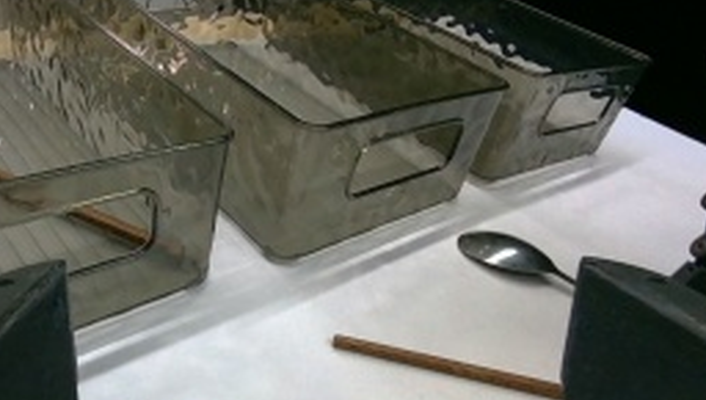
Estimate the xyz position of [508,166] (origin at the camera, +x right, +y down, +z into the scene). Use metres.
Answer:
(0.100, -0.021, 0.413)

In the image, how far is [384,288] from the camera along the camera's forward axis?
29.6cm

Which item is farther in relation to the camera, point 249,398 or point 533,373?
point 533,373

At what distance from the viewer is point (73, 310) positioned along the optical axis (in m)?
0.214

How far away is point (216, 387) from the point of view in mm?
220

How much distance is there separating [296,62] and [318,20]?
3.9cm

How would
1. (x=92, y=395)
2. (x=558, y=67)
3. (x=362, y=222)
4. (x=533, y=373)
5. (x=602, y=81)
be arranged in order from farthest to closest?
(x=558, y=67) → (x=602, y=81) → (x=362, y=222) → (x=533, y=373) → (x=92, y=395)

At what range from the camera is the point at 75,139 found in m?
0.335

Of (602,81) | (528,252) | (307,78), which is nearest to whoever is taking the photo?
(528,252)

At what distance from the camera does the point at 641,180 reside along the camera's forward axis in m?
0.478

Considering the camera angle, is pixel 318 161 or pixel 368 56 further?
pixel 368 56

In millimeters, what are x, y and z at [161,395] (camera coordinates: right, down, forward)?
(-71, 72, 210)

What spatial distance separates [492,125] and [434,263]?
0.372 ft

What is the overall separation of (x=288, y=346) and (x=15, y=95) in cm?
25.3

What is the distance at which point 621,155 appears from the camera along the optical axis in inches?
20.08

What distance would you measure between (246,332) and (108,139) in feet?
0.451

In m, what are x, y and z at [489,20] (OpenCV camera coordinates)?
(0.116, -0.155, 0.553)

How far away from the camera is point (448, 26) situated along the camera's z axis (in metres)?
0.584

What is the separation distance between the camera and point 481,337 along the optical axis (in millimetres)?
285

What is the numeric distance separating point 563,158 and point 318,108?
7.19 inches

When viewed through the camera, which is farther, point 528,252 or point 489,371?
point 528,252

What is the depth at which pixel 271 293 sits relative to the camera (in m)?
0.272

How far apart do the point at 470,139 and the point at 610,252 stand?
0.114 m
